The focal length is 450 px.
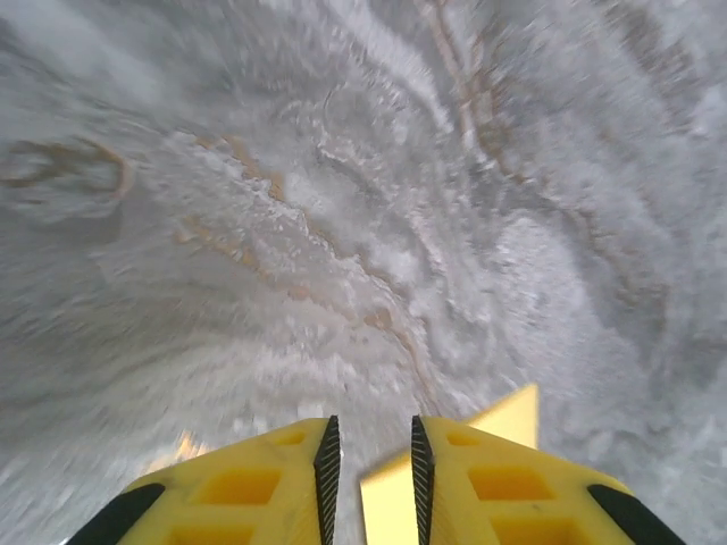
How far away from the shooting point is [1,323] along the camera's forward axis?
0.279 feet

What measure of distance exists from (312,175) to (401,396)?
0.078m

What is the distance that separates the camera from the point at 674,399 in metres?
0.290

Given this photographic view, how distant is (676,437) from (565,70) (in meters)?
0.267

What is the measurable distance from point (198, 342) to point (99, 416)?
26 mm

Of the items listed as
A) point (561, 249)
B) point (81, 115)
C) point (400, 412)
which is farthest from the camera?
point (561, 249)

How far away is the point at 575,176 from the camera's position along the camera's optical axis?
0.189m

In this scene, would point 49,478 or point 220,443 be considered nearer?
point 49,478

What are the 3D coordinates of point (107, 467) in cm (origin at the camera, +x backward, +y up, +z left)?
(-9.9, -4.4, 5.9)

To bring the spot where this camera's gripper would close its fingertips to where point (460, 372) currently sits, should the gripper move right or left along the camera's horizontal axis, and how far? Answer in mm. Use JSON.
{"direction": "right", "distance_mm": 32}

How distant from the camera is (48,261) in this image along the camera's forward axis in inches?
3.47

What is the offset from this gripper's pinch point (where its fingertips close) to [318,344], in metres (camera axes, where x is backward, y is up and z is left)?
(-0.034, 0.015, 0.016)

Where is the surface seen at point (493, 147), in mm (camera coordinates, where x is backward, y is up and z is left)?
(-157, 45, -44)

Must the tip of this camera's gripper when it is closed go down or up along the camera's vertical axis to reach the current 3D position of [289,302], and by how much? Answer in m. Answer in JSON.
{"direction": "up", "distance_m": 0.027}

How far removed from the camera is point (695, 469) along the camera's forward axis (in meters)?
0.335

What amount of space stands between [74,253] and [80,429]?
38mm

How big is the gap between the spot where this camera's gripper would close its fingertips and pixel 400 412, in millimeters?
58

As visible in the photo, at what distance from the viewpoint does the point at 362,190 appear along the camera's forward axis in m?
0.129

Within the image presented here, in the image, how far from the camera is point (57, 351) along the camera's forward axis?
0.091 metres

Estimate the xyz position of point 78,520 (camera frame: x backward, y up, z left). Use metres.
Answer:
(-0.098, -0.055, 0.064)

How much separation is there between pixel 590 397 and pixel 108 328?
0.218 m

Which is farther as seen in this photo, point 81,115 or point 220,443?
point 220,443

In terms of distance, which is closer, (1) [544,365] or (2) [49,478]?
(2) [49,478]

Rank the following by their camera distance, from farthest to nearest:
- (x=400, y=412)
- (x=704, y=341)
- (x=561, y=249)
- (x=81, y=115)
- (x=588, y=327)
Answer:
(x=704, y=341), (x=588, y=327), (x=561, y=249), (x=400, y=412), (x=81, y=115)

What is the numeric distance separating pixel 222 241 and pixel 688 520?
1.368 ft

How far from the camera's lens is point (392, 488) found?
0.498ft

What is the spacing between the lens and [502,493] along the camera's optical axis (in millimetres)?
70
